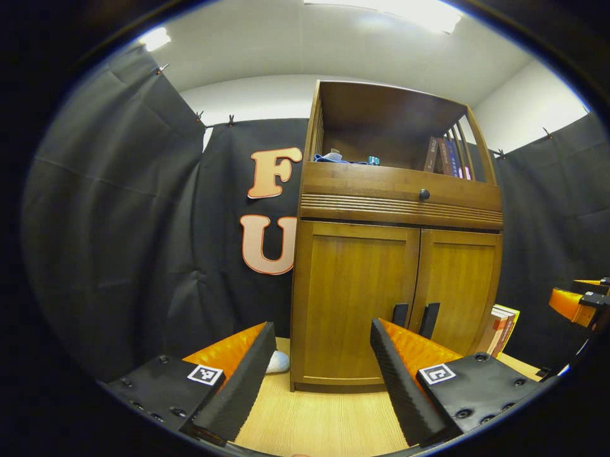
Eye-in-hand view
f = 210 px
(1) Can you estimate how far the spot at (438,284) is from the spot at (361,322), in inches? Leave out the unit.
Solution: 8.6
(2) I need to know which is nearer the camera, the spot at (382,113) or the spot at (413,175).
Solution: spot at (413,175)
(3) What's the distance to the spot at (438,284) from the camera position, in inches? Leave out the unit.
Solution: 16.0
(4) Checking: how far is the spot at (301,374) from my camera right now, in inches? Leave out the unit.
Solution: 16.8
(5) From where this photo was taken, how far away is the spot at (288,100), in inches? Leave out the unit.
Solution: 45.3
